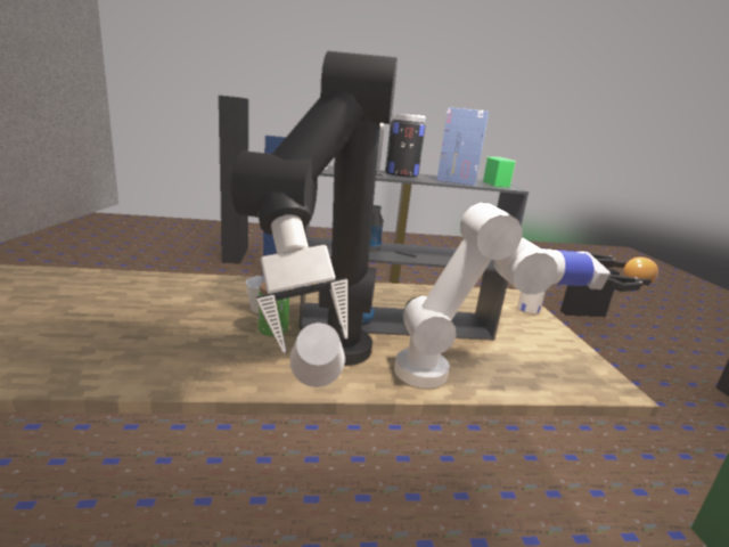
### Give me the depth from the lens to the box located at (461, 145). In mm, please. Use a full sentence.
The distance between the camera and the box located at (461, 145) comes out to 1003 millimetres.

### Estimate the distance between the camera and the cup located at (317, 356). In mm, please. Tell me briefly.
The cup located at (317, 356) sits 554 millimetres from the camera.

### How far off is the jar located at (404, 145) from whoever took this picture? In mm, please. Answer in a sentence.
The range from the camera to the jar located at (404, 145) is 1015 millimetres.

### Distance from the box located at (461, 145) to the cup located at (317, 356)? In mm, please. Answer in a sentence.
A straight line from the cup located at (317, 356) to the box located at (461, 145) would be 672 millimetres long.

